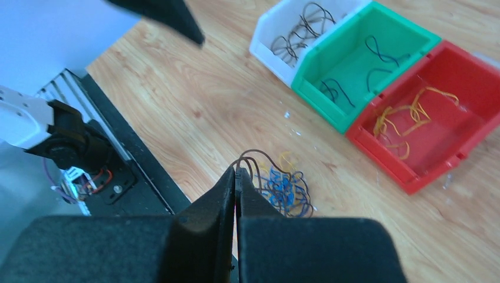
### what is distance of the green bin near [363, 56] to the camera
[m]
0.452 metres from the camera.

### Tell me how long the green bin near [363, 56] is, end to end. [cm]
About 18.4 centimetres.

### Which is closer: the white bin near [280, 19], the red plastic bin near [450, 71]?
The red plastic bin, it seems.

